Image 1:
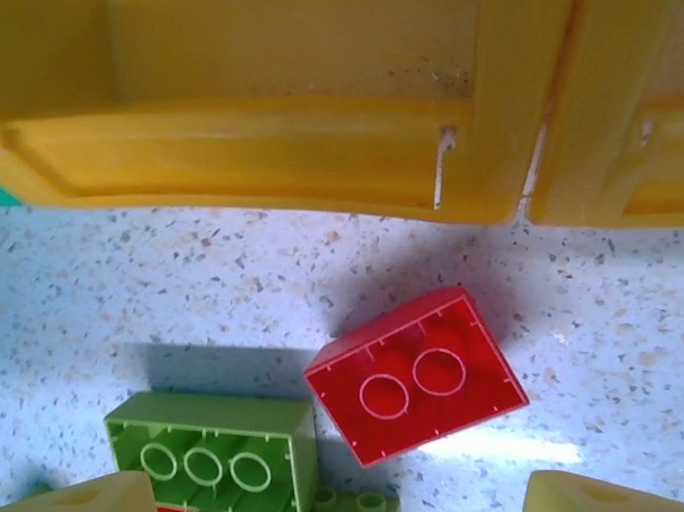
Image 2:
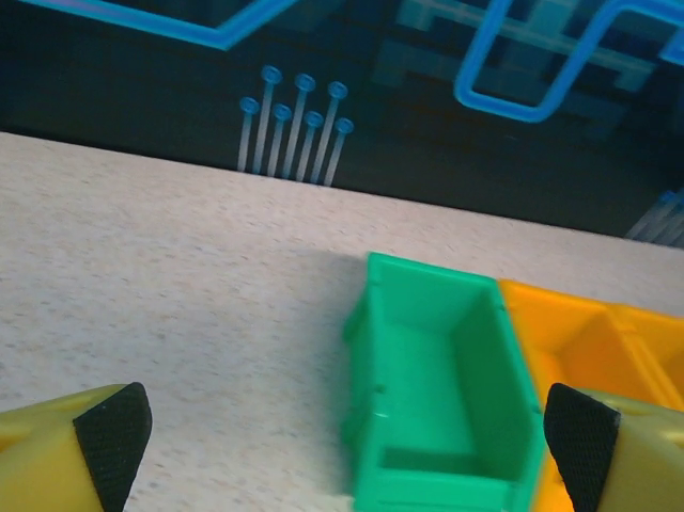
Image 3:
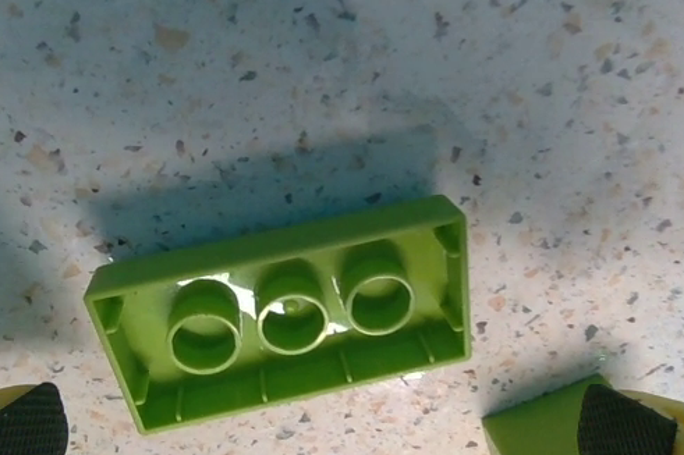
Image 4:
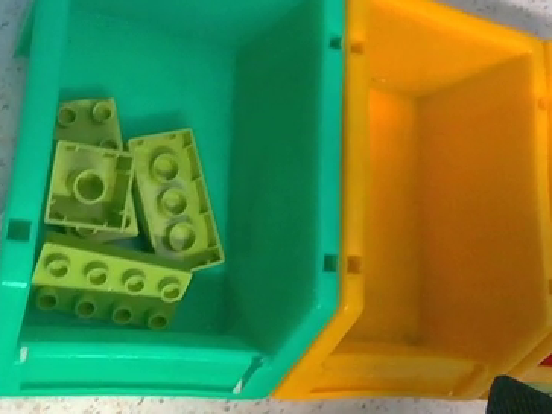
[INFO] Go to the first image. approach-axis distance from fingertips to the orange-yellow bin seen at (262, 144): 1.5 in.
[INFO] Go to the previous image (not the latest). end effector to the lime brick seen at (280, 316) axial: 0.6 in.
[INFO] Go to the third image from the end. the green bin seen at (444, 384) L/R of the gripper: Right.
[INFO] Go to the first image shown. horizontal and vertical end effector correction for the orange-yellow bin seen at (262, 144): 0.6 in left and 2.2 in up.
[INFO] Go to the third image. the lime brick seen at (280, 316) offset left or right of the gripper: 0.3 in left.
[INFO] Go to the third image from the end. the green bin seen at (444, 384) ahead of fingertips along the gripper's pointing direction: 8.2 in.
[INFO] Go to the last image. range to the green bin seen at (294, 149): 9.6 in.
